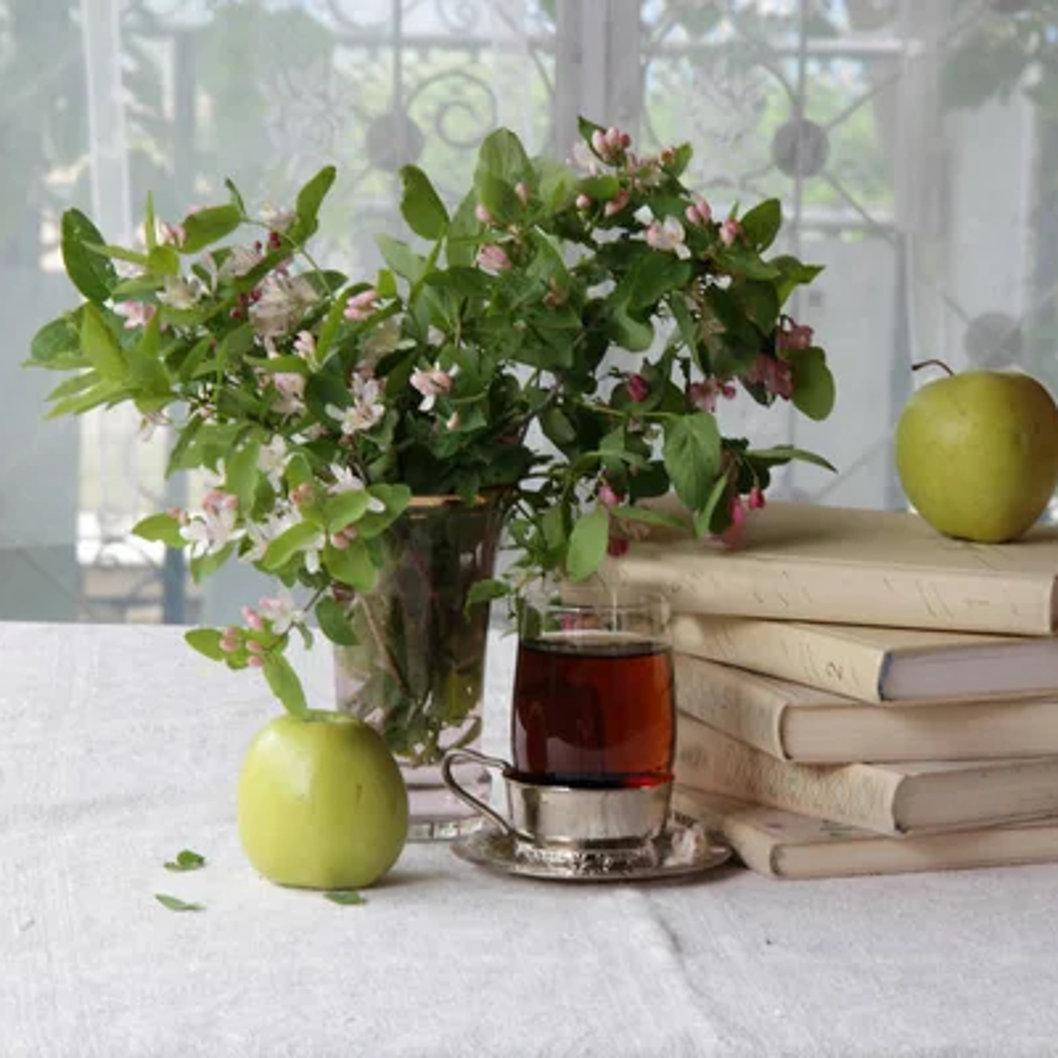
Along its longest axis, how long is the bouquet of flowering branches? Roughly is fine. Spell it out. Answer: One foot.
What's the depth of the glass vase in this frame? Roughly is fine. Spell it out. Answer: Five feet.
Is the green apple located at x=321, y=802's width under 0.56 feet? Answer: Yes.
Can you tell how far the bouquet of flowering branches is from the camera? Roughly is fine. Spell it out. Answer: Four feet.
